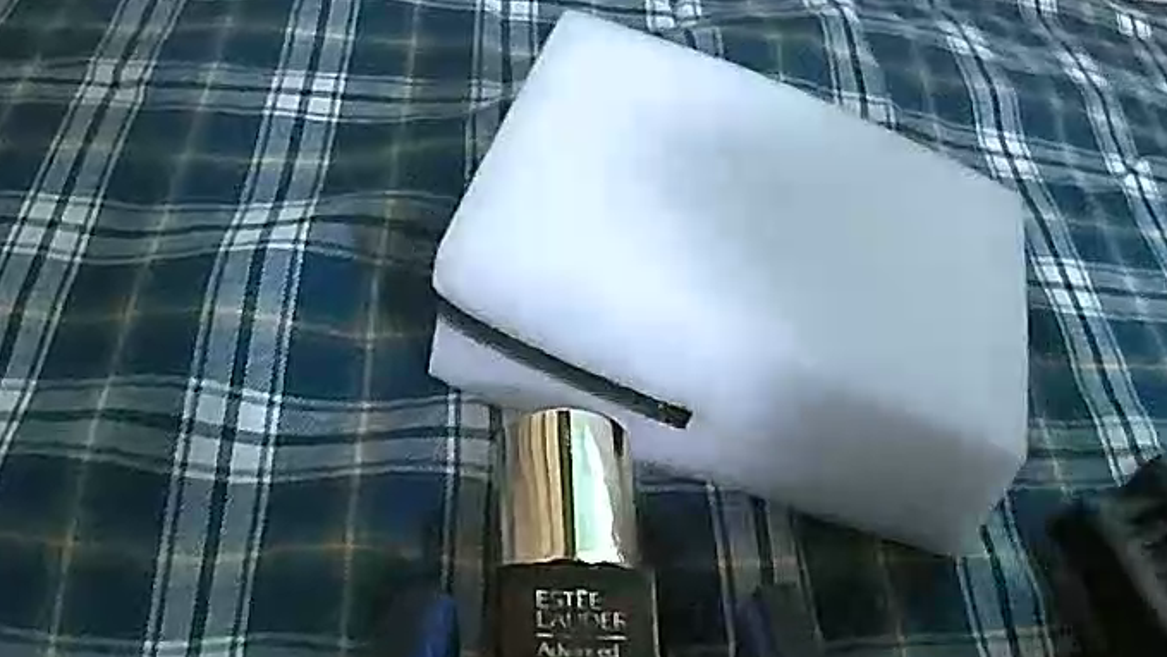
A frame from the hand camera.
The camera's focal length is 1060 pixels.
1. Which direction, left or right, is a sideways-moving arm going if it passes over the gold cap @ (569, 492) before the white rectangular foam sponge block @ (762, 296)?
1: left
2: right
2
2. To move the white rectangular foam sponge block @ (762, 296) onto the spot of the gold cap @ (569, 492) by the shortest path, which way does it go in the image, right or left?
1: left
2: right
1
